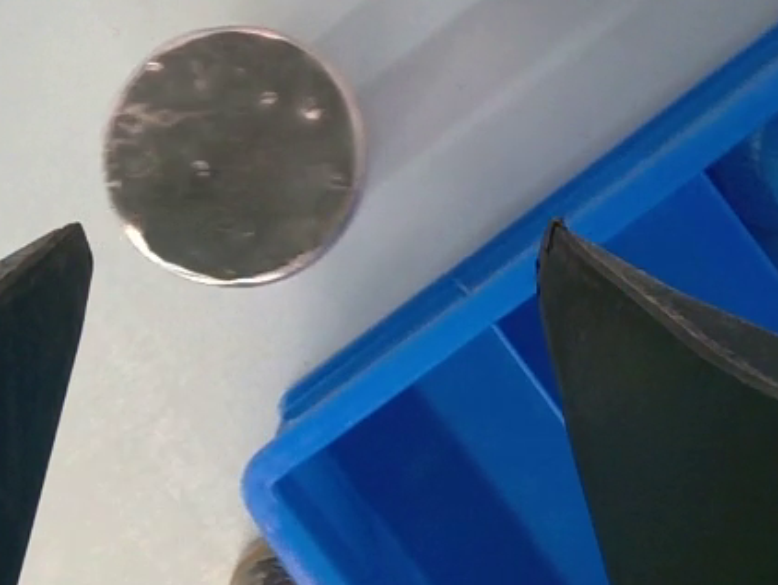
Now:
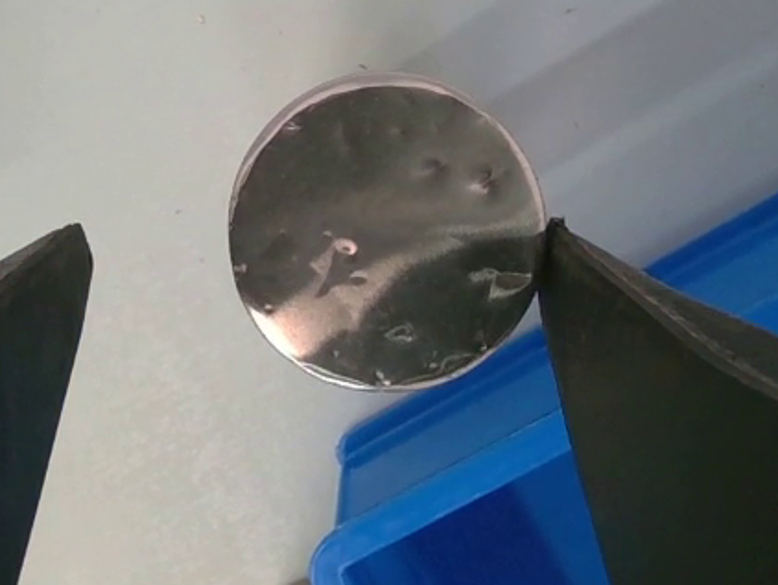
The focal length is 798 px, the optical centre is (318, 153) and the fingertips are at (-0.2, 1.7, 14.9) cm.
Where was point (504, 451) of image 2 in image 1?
[403, 356]
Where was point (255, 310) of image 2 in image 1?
[126, 223]
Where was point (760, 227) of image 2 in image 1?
[628, 155]
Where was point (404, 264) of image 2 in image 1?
[248, 175]
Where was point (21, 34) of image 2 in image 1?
out of view
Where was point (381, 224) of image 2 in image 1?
[229, 146]
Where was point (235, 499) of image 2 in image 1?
[191, 468]
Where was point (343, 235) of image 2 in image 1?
[198, 157]
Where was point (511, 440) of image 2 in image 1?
[407, 343]
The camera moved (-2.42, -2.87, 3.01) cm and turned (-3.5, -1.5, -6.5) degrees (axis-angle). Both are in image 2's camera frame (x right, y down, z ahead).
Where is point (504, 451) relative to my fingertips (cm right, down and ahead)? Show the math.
In image 1: (403, 356)
Lens distortion: small
With the camera's turn undone = (403, 356) rotated by (3.5, 1.5, 6.5) degrees = (402, 315)
Parallax in y = 315 − 451 = -136 px
Pixels from centre = 315 − 153 = 162 px
Depth = (focal length × move down − pixels from centre × move ahead) / parallax = (798 × (-2.87) − 162 × 3.01) / (-136) = (-2290.26 − 487.62) / (-136) = -2777.88 / (-136) = 20.4 cm
Right of the camera = (x − centre x) × depth / focal length = (504 − 318) × 20.4 / 798 = 4.8 cm
Down from the camera = (y − centre y) × depth / focal length = (451 − 153) × 20.4 / 798 = 7.6 cm
From the fingertips = (right, down, depth) − fingertips = (4.8, 7.6, 20.4) − (-0.2, 1.7, 14.9) = (5.0, 5.9, 5.5) cm
Between the fingers? no
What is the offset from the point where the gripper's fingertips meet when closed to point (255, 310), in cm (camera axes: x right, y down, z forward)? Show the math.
In image 1: (126, 223)
Lens distortion: small
With the camera's turn undone = (126, 223) rotated by (3.5, 1.5, 6.5) degrees = (145, 153)
Parallax in y = 153 − 310 = -157 px
Pixels from centre = 153 − 153 = 0 px
Depth = (focal length × move down − pixels from centre × move ahead) / parallax = (798 × (-2.87) − 0 × 3.01) / (-157) = (-2290.26 − 0) / (-157) = -2290.26 / (-157) = 14.6 cm
Right of the camera = (x − centre x) × depth / focal length = (255 − 318) × 14.6 / 798 = -1.2 cm
Down from the camera = (y − centre y) × depth / focal length = (310 − 153) × 14.6 / 798 = 2.9 cm
From the fingertips = (right, down, depth) − fingertips = (-1.2, 2.9, 14.6) − (-0.2, 1.7, 14.9) = (-1.0, 1.2, -0.3) cm
Between the fingers? yes
